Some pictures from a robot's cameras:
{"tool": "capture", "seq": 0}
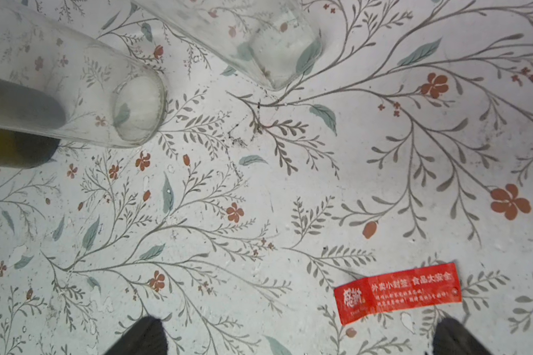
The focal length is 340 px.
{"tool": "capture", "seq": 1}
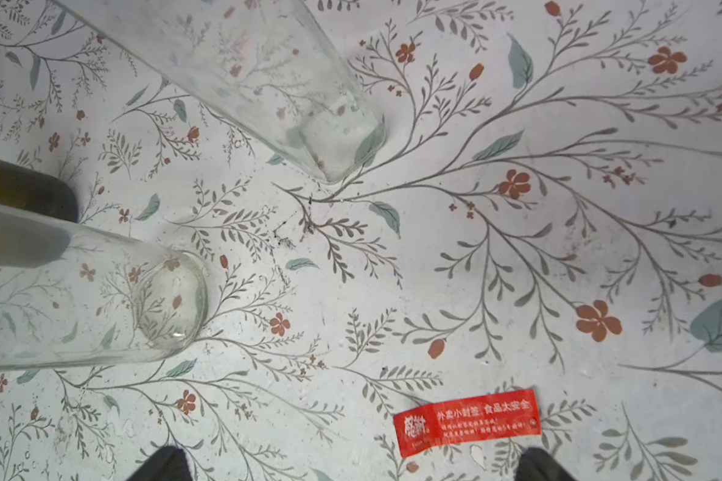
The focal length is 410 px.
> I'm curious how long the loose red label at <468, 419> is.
It comes to about 2.9 inches.
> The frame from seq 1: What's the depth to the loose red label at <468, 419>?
I'd say 8.6 inches.
